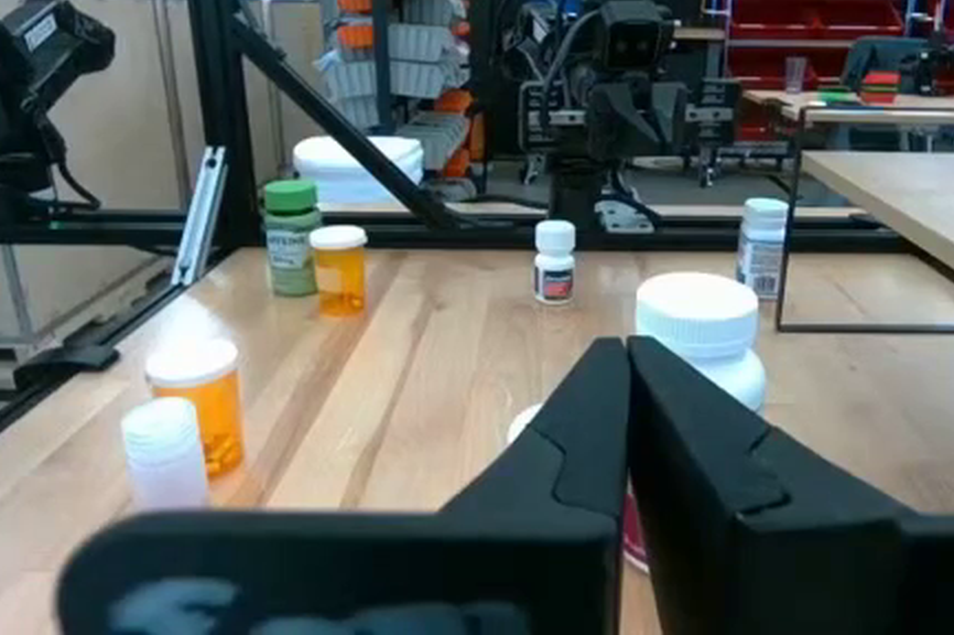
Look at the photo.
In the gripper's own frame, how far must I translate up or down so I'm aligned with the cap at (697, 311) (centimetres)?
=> Down 7.1 centimeters
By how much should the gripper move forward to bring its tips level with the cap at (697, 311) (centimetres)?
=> 16.1 centimeters
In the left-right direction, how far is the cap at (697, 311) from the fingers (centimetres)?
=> Right 4.7 centimeters
